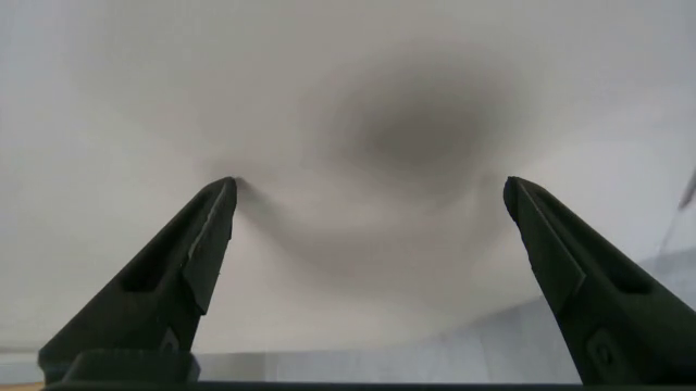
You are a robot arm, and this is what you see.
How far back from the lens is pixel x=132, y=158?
5.1 in
